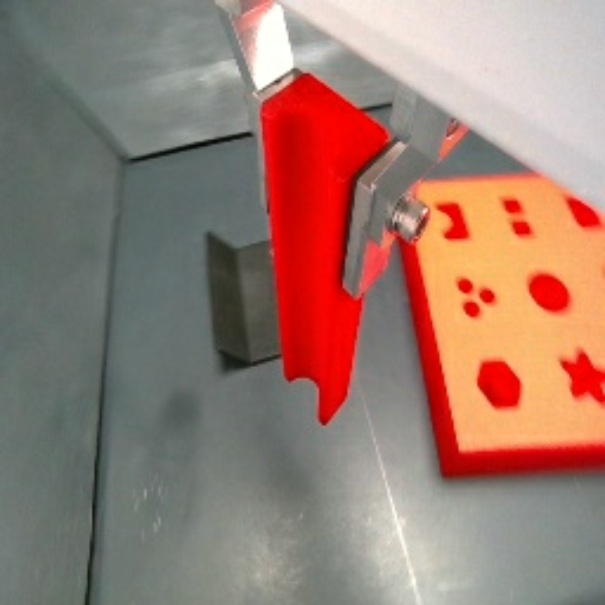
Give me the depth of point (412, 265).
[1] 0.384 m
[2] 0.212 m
1
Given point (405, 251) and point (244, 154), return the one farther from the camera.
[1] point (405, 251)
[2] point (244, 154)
2
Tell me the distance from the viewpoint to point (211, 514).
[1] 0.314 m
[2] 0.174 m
1
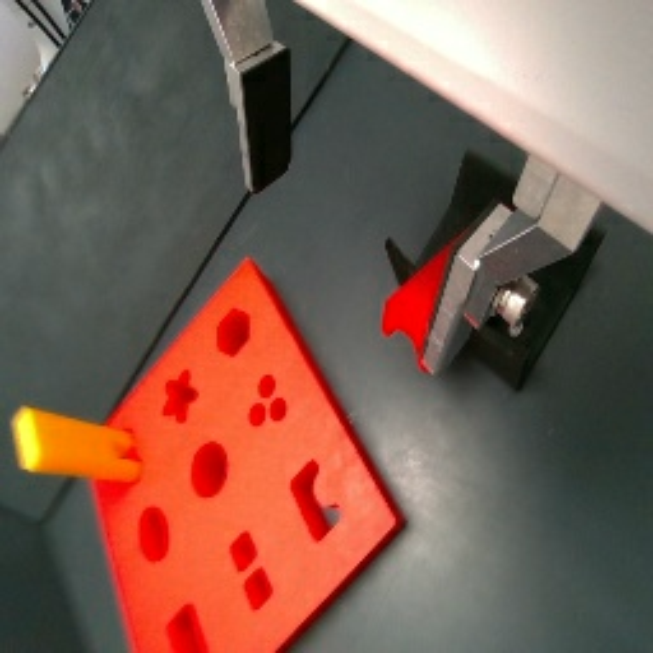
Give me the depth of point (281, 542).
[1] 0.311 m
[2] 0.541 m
1
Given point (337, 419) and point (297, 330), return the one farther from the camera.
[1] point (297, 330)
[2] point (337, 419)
1
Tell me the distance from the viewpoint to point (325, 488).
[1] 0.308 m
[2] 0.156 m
1
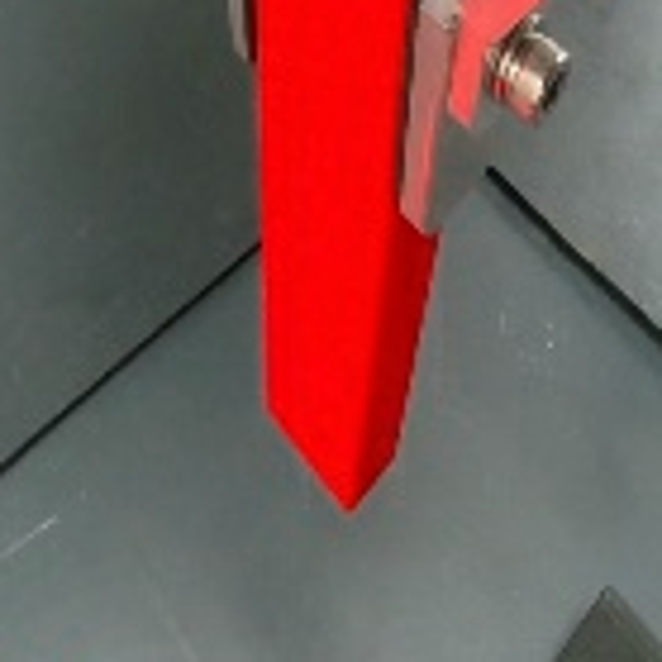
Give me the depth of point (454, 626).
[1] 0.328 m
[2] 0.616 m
1
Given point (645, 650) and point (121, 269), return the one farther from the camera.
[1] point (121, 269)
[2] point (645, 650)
1
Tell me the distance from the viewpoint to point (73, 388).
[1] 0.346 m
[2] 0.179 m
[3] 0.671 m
1
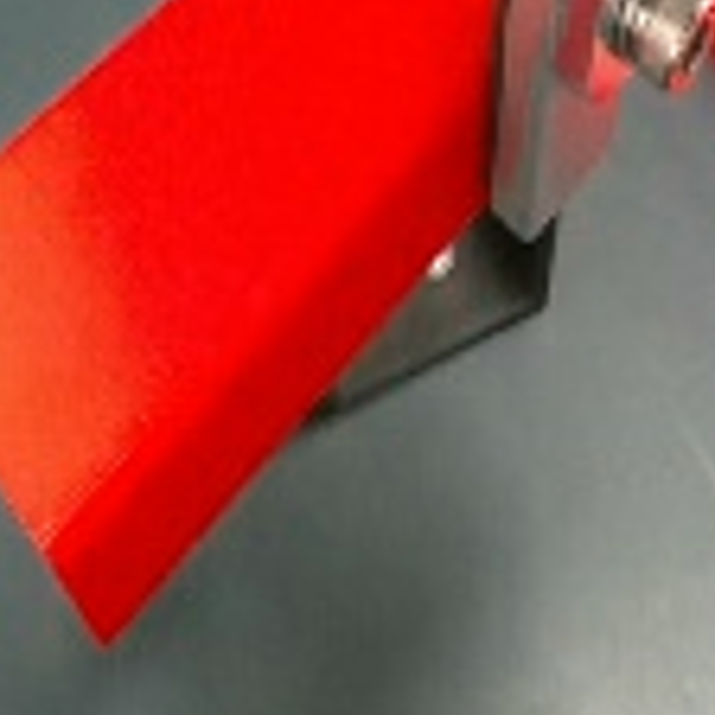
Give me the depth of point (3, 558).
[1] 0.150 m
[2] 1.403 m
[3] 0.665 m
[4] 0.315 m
4
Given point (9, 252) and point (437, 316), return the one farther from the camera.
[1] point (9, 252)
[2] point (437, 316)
2
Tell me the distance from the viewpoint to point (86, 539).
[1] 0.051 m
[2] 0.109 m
2
